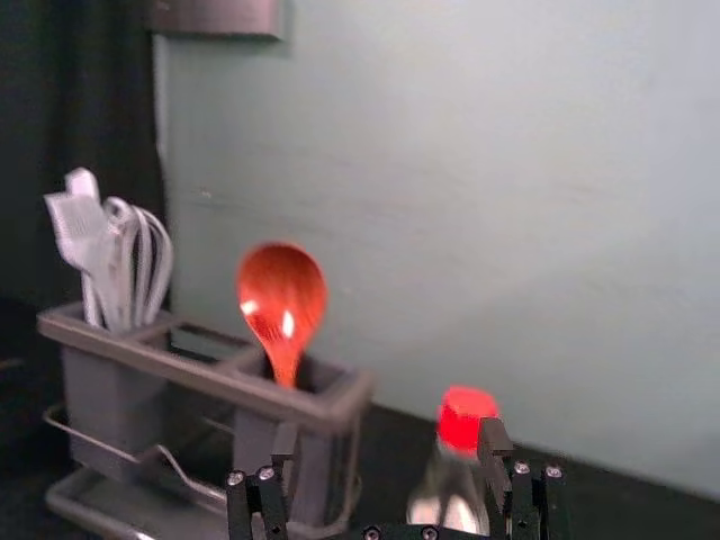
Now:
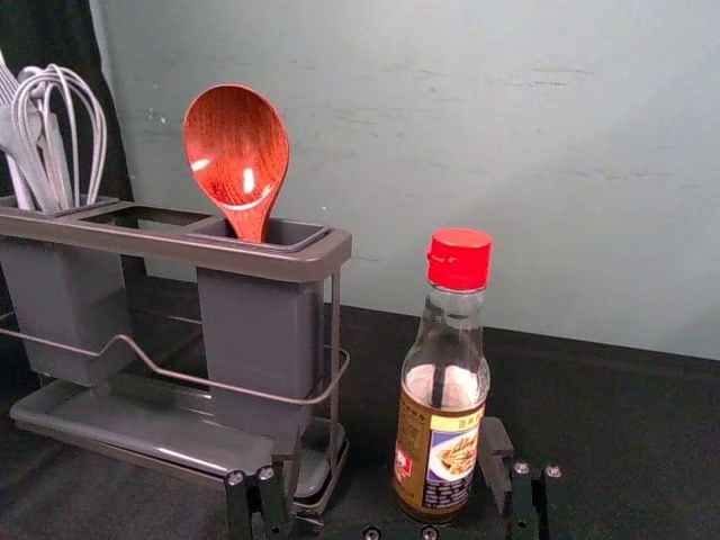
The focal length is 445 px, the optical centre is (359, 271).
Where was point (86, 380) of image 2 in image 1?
[119, 476]
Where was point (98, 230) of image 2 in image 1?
[156, 357]
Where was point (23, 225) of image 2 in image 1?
[91, 342]
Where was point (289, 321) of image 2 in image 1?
[312, 460]
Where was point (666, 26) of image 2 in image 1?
[674, 161]
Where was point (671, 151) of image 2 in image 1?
[678, 272]
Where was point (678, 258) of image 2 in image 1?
[686, 373]
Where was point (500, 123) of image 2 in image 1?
[516, 229]
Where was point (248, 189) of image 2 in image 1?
[287, 330]
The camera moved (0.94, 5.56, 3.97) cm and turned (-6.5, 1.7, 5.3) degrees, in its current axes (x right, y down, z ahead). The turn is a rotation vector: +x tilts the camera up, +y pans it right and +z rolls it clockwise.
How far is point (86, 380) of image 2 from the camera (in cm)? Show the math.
In image 1: (119, 476)
Lens distortion: small
Without the rotation = (119, 476) rotated by (6.5, -1.7, -5.3) degrees = (131, 441)
Shift in y = 441 - 380 = 61 px
Pixels from centre = 441 - 271 = 170 px
Depth = (focal length · move down - pixels from centre · move ahead) / shift = (445 · 5.56 - 170 · 3.97) / 61 = (2474.2 - 674.9) / 61 = 1799.3 / 61 = 29.5 cm
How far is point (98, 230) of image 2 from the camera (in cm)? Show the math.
In image 1: (156, 357)
Lens distortion: small
Without the rotation = (156, 357) rotated by (6.5, -1.7, -5.3) degrees = (150, 325)
Shift in y = 325 - 230 = 95 px
Pixels from centre = 325 - 271 = 54 px
Depth = (focal length · move down - pixels from centre · move ahead) / shift = (445 · 5.56 - 54 · 3.97) / 95 = (2474.2 - 214.38) / 95 = 2259.82 / 95 = 23.8 cm
